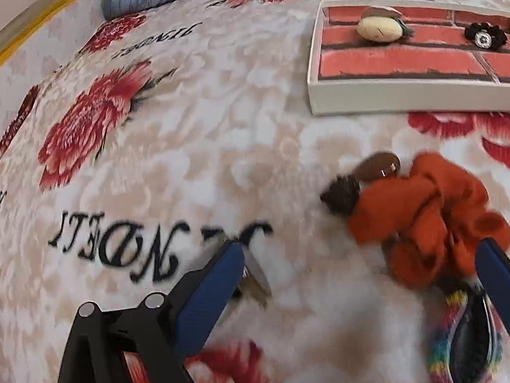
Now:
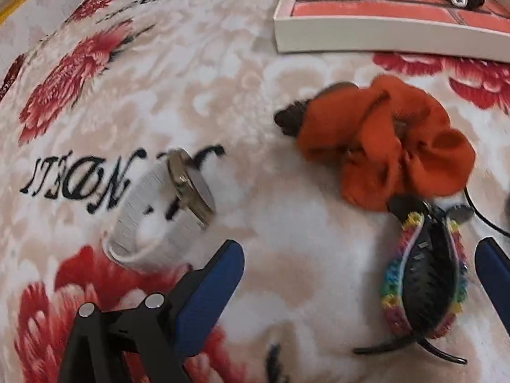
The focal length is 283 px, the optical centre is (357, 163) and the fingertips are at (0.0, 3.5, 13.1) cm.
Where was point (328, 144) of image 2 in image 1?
[381, 235]
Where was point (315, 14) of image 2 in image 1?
[348, 77]
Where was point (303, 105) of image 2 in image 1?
[347, 182]
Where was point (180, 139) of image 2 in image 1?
[222, 212]
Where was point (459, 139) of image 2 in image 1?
[498, 221]
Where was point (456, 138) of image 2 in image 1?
[496, 221]
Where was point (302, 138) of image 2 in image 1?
[352, 223]
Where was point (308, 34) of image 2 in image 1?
[342, 97]
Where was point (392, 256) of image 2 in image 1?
[438, 329]
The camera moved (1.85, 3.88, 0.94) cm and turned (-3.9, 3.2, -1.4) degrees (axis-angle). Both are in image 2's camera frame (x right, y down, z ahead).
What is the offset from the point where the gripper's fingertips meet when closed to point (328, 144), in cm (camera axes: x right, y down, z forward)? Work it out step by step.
Same point in image 1: (381, 235)
Lens distortion: small
Corrected for the turn = (381, 235) rotated by (3.9, -3.2, 1.4) degrees = (363, 215)
Parallax in y = 215 − 144 = 71 px
Pixels from centre = 215 − 163 = 52 px
Depth = (focal length × move down − pixels from centre × move ahead) ÷ parallax = (283 × 3.88 − 52 × 0.94) ÷ 71 = (1098.04 − 48.88) ÷ 71 = 1049.16 ÷ 71 = 14.8 cm
Right of the camera = (x − centre x) × depth ÷ focal length = (328 − 357) × 14.8 ÷ 283 = -1.5 cm
Down from the camera = (y − centre y) × depth ÷ focal length = (144 − 163) × 14.8 ÷ 283 = -1.0 cm
From the fingertips = (right, down, depth) − fingertips = (-1.5, -1.0, 14.8) − (0.0, 3.5, 13.1) = (-1.5, -4.5, 1.7) cm
Between the fingers? no
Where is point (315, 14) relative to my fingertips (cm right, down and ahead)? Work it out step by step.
Same point in image 1: (348, 77)
Lens distortion: too large to triangulate
Estimated depth ≈ 28.6 cm
Right of the camera ≈ -4.7 cm
Down from the camera ≈ -16.7 cm
From the fingertips = (right, down, depth) − fingertips = (-4.7, -16.7, 28.6) − (0.0, 3.5, 13.1) = (-4.7, -20.2, 15.5) cm
Between the fingers? no
